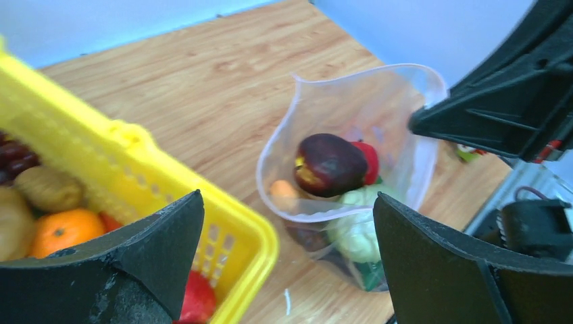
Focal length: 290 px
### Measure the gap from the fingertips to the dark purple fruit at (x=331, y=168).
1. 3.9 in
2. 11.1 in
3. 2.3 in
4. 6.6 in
4

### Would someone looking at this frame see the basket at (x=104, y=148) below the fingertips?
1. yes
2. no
2

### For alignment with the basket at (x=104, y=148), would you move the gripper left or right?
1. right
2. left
2

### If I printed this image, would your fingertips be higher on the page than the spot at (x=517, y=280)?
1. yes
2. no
1

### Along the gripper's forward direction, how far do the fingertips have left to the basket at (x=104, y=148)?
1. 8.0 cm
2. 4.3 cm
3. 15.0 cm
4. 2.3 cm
1

